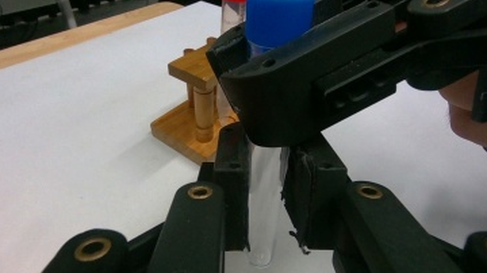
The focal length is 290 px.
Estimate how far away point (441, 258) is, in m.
0.05
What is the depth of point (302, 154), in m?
0.08
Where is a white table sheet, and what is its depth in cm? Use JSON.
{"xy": [65, 170], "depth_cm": 23.5}
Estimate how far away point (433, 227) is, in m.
0.22
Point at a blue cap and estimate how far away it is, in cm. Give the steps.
Position in the image: (277, 7)
Endpoints: (247, 17), (312, 19)
Apparent size = √((312 − 247)² + (19 − 17)²) = 65 px
True size ≈ 1.4 cm
Distance from the camera = focal length × true size / apparent size = 290 × 1.4 / 65 = 6.2 cm
